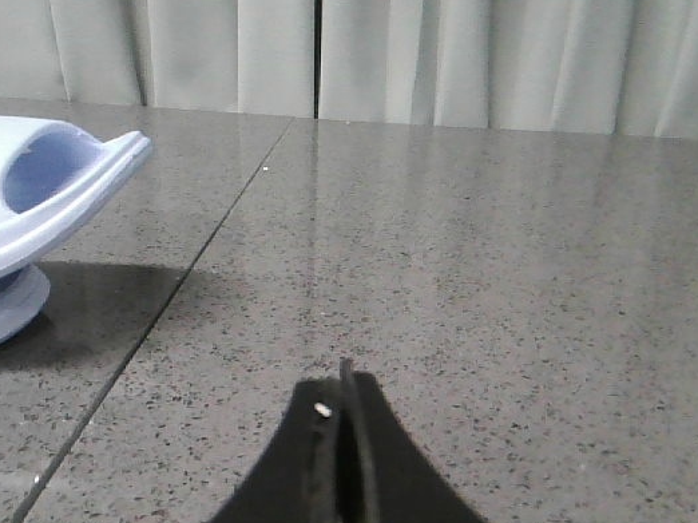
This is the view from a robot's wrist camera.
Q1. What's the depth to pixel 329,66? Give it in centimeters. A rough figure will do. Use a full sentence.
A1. Pixel 329,66 has a depth from the camera of 71 cm.

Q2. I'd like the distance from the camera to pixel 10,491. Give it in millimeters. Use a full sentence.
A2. Pixel 10,491 sits 217 mm from the camera.

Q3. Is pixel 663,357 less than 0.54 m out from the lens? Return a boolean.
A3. True

